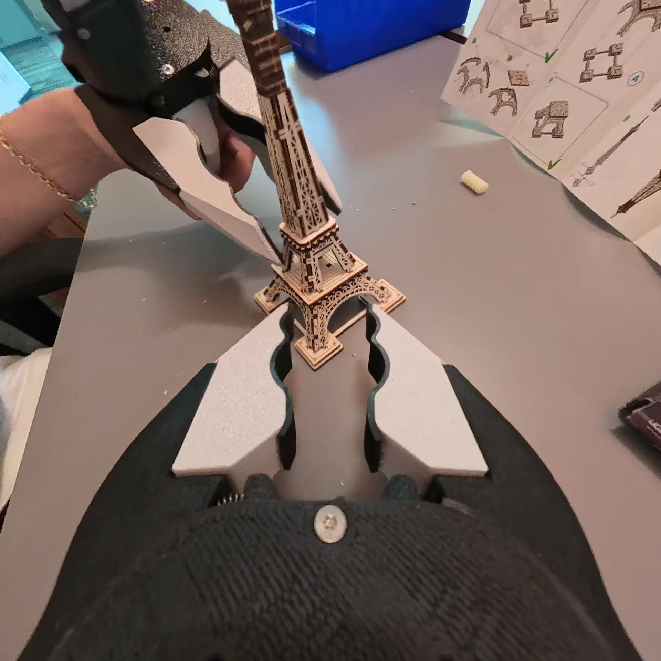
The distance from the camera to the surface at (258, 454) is 2.6 inches.
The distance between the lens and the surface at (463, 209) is 9.6 inches.
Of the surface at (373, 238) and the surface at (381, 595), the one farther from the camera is the surface at (373, 238).
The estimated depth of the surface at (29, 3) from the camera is 133.4 inches.
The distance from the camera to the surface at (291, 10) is 20.2 inches.
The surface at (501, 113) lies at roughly 11.2 inches from the camera.
